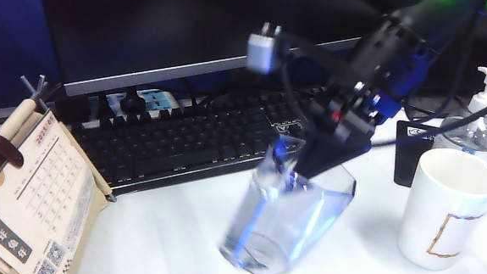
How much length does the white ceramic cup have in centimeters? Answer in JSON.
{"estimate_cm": 14.1}
